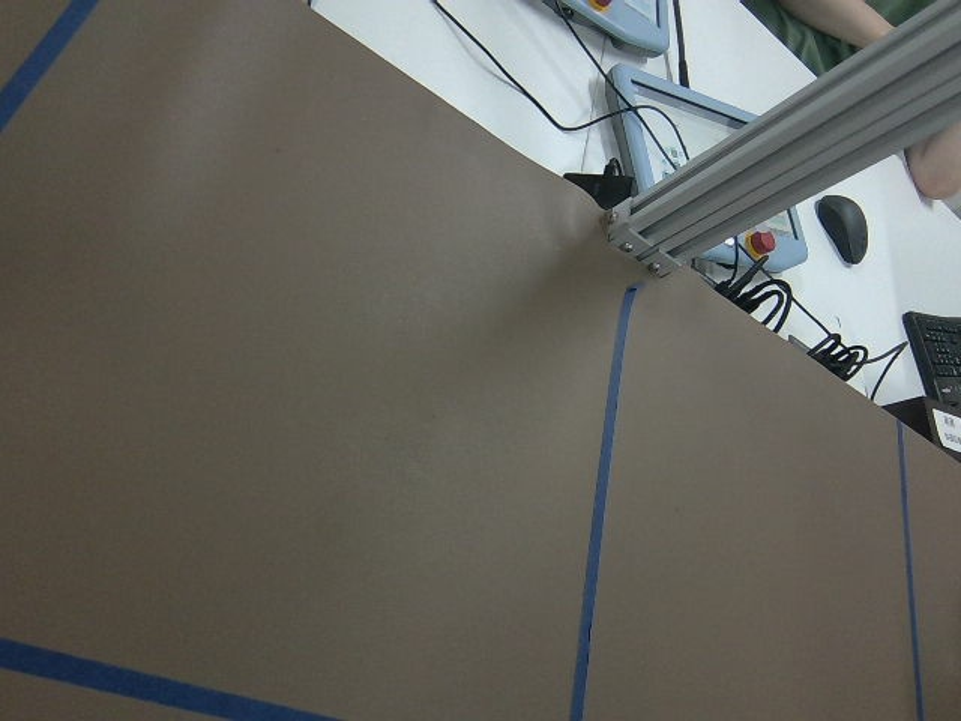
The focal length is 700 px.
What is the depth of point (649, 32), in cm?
83.8
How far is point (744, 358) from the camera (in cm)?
61.7
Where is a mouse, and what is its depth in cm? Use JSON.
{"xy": [843, 218], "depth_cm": 100.0}
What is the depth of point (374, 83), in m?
0.467
